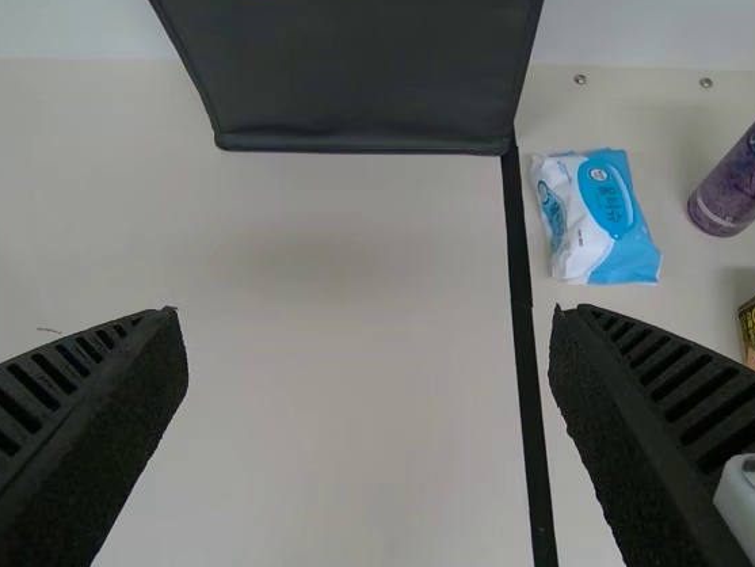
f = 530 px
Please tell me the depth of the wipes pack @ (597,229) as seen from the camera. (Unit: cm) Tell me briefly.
Somewhere near 44 cm.
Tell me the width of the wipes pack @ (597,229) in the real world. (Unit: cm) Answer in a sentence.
I'd say 8 cm.
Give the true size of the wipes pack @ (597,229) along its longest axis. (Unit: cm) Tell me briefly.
Around 12 cm long.
